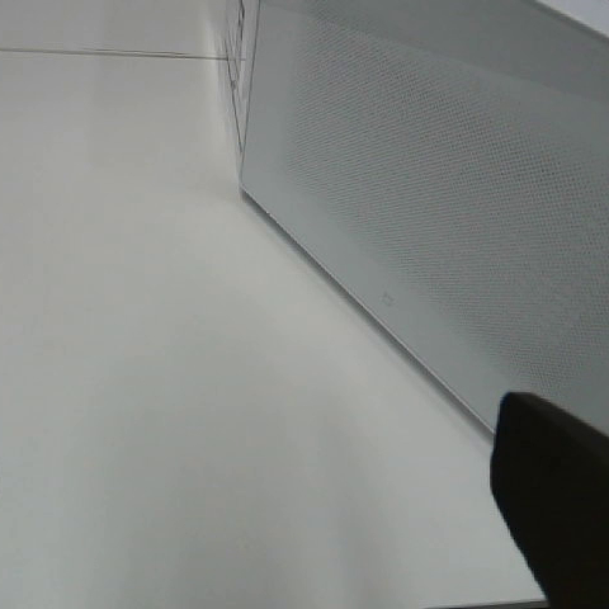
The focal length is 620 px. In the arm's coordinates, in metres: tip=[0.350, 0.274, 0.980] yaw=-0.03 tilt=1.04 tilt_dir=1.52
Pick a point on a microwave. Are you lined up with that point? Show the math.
Microwave: pixel (451, 151)
Where the gripper would land, going straight down: below the picture
Gap right in the picture ≈ 0.110 m
Gap up in the picture ≈ 0.198 m
Picture right, in the arm's axes = (cos(yaw), sin(yaw)) = (cos(-0.03), sin(-0.03)) = (1.000, -0.030)
Picture up, in the arm's axes = (-sin(yaw), cos(yaw)) = (0.030, 1.000)
Move = gap right · picture right + gap up · picture up = 0.110 · (1.000, -0.030) + 0.198 · (0.030, 1.000) = (0.116, 0.195) m
Target = tip + move = (0.350, 0.274) + (0.116, 0.195) = (0.466, 0.469) m
Distance to move = √(0.116² + 0.195²) = 0.227 m
Lined up (within 0.02 m)? 0.227 ≥ 0.02, so no
